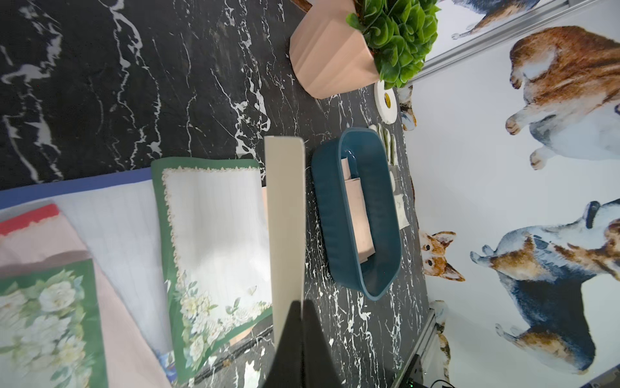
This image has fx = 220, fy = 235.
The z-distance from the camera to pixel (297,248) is 7.2 centimeters.
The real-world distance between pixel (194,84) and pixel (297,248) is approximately 22.2 centimeters.
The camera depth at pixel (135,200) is 17.4 centimeters.
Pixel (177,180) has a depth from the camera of 18.8 centimeters.
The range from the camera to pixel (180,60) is 21.6 centimeters.
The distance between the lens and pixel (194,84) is 22.3 centimeters.
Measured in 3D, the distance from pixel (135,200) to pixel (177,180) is 3.3 centimeters.
